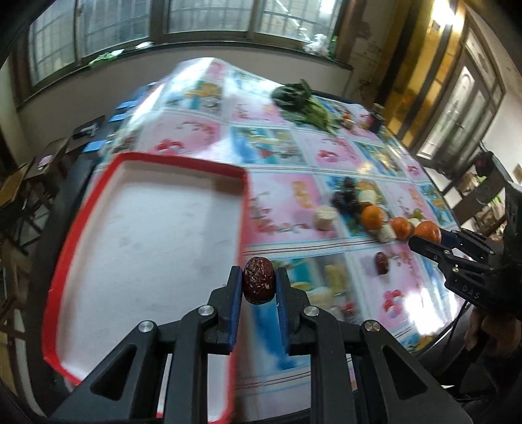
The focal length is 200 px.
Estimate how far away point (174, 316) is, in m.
0.167
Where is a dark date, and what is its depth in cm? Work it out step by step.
Position in the image: (258, 273)
Opposite edges: (258, 256), (258, 304)
Size in pixels = 304 - 256 = 48 px
Actual size: about 2.9 cm
Depth = focal length * actual size / size in pixels = 200 * 2.9 / 48 = 12.1 cm
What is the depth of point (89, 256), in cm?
17.5
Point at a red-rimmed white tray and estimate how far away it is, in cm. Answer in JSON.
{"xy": [156, 234], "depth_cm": 21.3}
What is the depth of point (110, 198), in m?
0.225
